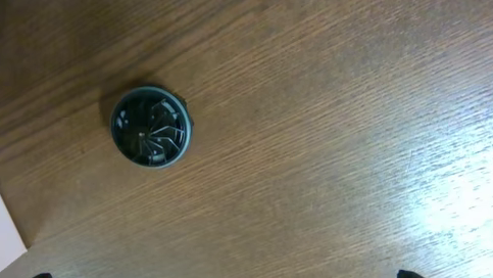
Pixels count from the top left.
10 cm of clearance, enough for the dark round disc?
Yes.
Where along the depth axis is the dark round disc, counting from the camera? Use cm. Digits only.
21.0
